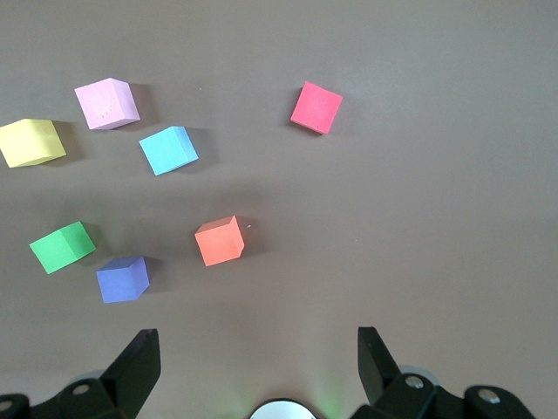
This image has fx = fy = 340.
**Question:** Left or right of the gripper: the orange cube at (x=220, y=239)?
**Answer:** Left, as far as I can tell.

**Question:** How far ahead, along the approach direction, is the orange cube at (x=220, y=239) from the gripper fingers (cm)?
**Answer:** Roughly 39.1 cm.

